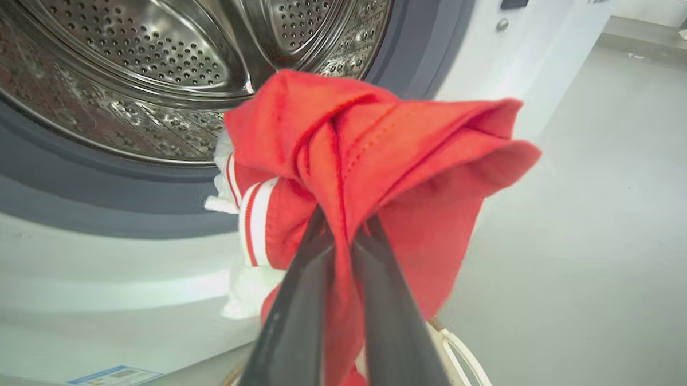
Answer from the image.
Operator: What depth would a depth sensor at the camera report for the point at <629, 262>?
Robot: 551 millimeters
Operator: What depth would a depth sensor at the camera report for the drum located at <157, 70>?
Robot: 499 millimeters
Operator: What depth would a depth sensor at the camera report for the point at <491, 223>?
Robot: 631 millimeters
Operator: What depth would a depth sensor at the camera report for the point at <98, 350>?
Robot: 319 millimeters
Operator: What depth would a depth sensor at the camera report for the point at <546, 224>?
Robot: 625 millimeters
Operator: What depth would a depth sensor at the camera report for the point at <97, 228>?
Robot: 219 millimeters
